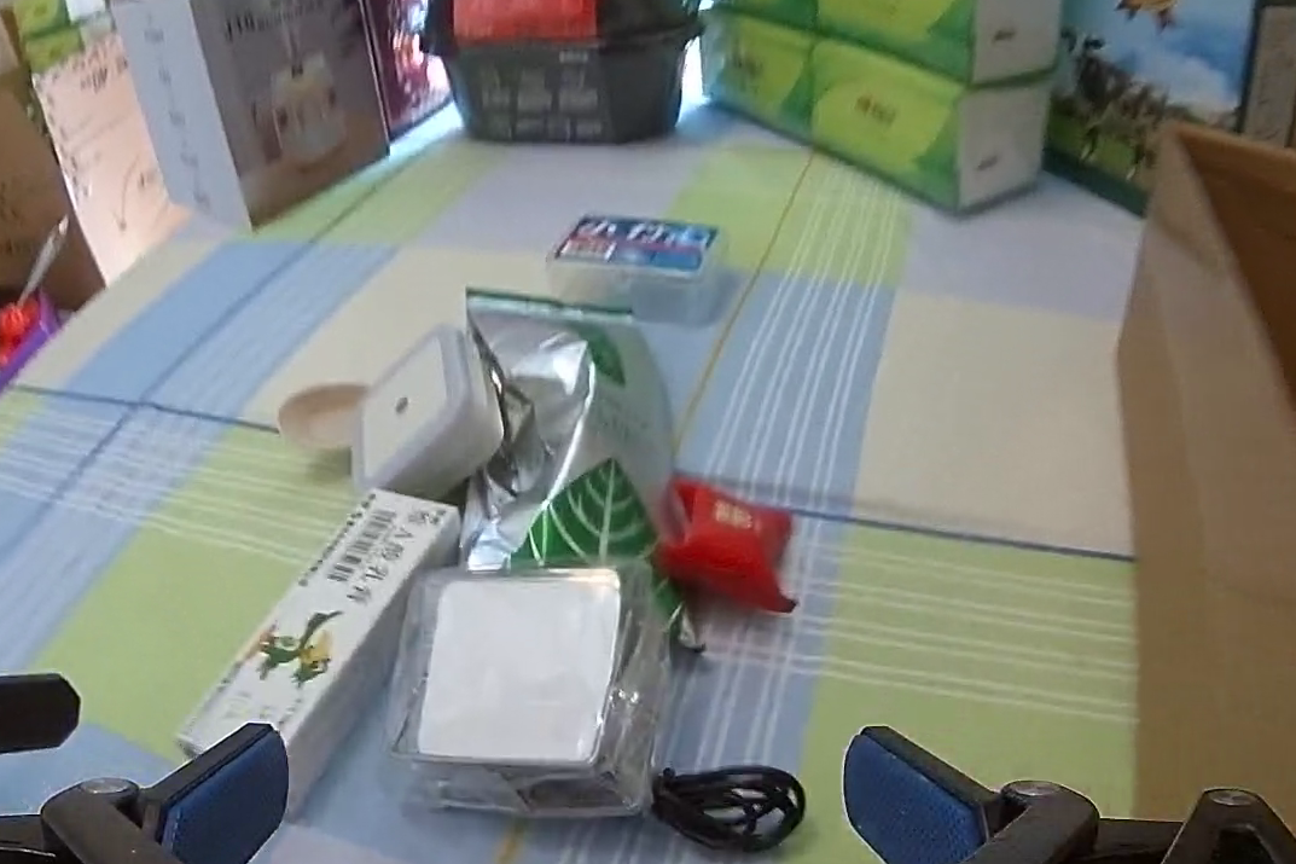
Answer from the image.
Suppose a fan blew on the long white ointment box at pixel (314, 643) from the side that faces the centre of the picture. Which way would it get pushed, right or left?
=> left
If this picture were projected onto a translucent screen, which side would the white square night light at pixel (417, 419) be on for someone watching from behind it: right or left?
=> right
